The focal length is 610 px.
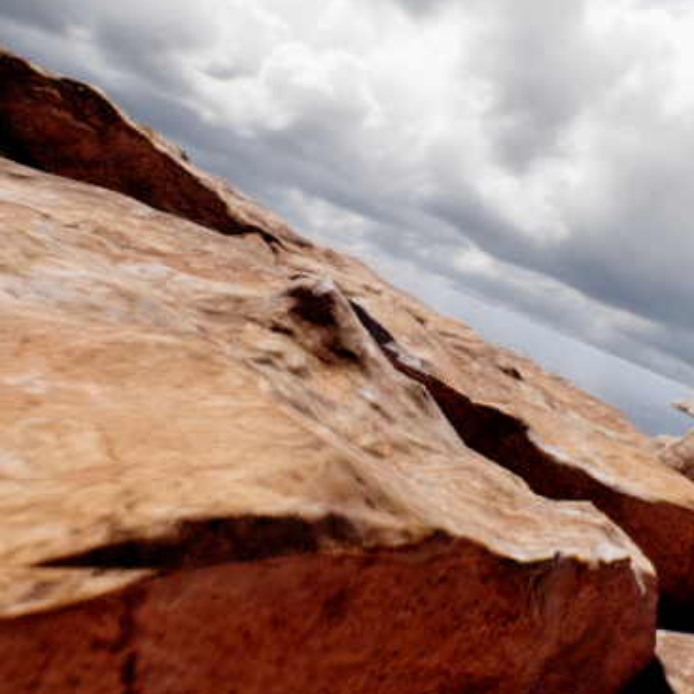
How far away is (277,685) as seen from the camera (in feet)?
24.5

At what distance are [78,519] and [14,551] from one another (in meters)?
0.63

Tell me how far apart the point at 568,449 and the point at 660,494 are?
4.93m

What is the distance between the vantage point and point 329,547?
7.85 meters

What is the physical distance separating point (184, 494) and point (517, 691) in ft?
29.9

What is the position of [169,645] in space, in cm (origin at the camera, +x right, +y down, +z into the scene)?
(-166, 279, 649)

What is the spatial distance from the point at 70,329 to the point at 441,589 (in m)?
7.73

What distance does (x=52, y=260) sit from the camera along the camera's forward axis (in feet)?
58.3

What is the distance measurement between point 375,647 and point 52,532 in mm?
4313

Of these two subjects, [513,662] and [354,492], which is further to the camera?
[513,662]

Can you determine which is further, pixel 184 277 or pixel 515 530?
pixel 184 277

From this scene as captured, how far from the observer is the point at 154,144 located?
48.0m

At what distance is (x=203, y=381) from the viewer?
1123 cm

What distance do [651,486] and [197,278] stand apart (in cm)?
2505

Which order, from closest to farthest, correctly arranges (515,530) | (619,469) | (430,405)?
(515,530), (430,405), (619,469)

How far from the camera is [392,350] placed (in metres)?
33.2

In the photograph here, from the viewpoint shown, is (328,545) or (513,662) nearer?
(328,545)

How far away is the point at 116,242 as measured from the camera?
29.2 metres

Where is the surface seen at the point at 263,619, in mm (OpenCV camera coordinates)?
(-853, 2855, 7166)

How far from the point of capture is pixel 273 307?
25.1 m

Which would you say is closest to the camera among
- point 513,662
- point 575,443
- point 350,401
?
point 513,662

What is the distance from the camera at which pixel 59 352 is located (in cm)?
1029

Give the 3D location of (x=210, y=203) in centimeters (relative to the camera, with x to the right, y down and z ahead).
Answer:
(-1163, -1262, 5201)
